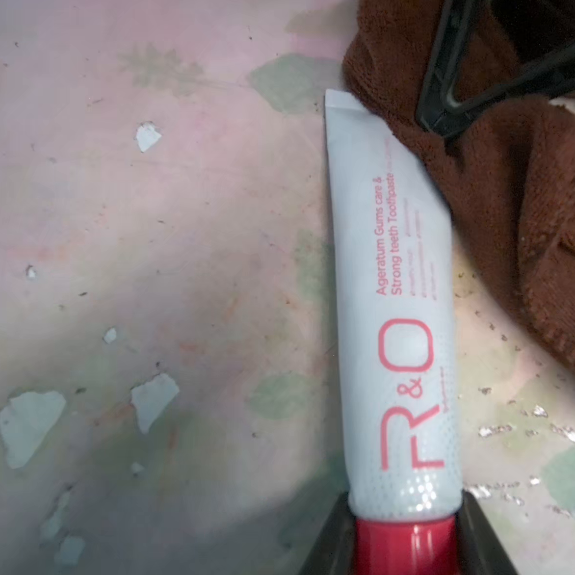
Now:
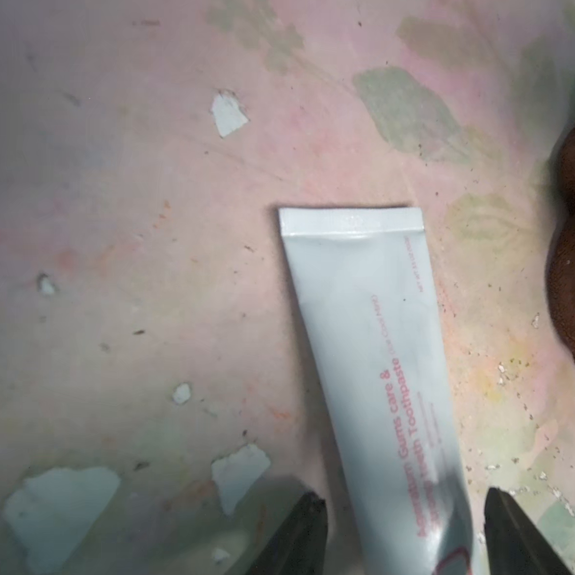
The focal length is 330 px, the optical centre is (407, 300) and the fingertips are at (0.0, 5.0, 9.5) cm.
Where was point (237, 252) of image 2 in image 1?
[153, 226]
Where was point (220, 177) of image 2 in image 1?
[140, 178]
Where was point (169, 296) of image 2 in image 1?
[103, 266]
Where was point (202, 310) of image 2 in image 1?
[126, 272]
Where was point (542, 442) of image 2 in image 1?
[531, 368]
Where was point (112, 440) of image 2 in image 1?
[62, 371]
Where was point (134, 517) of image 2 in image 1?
[73, 430]
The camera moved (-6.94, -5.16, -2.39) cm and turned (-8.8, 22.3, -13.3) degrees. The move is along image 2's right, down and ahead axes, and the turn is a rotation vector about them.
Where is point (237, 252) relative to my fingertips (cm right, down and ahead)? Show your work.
Same point in image 1: (153, 226)
Lens distortion: small
Corrected for the turn = (153, 226) rotated by (8.8, -22.3, 13.3) degrees = (-149, -12)
Shift in x = -149 − 237 = -386 px
Pixels from centre = -149 − 407 = -556 px
Depth = (focal length × move right − pixels from centre × move ahead) ÷ shift = (330 × (-6.94) − (-556) × (-2.39)) ÷ (-386) = (-2290.2 − 1328.84) ÷ (-386) = -3619.04 ÷ (-386) = 9.4 cm
Right of the camera = (x − centre x) × depth ÷ focal length = (237 − 407) × 9.4 ÷ 330 = -4.8 cm
Down from the camera = (y − centre y) × depth ÷ focal length = (252 − 300) × 9.4 ÷ 330 = -1.4 cm
From the fingertips = (right, down, depth) − fingertips = (-4.8, -1.4, 9.4) − (0.0, 5.0, 9.5) = (-4.8, -6.4, -0.1) cm
If I closed now, would that point be between the fingertips? no
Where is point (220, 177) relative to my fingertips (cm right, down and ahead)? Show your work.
Same point in image 1: (140, 178)
Lens distortion: small
Corrected for the turn = (140, 178) rotated by (8.8, -22.3, 13.3) degrees = (-178, -116)
Shift in x = -178 − 220 = -398 px
Pixels from centre = -178 − 407 = -585 px
Depth = (focal length × move right − pixels from centre × move ahead) ÷ shift = (330 × (-6.94) − (-585) × (-2.39)) ÷ (-398) = (-2290.2 − 1398.15) ÷ (-398) = -3688.35 ÷ (-398) = 9.3 cm
Right of the camera ≈ -5.3 cm
Down from the camera ≈ -3.3 cm
From the fingertips = (right, down, depth) − fingertips = (-5.3, -3.3, 9.3) − (0.0, 5.0, 9.5) = (-5.3, -8.3, -0.2) cm
If I closed now, would that point be between the fingertips? no
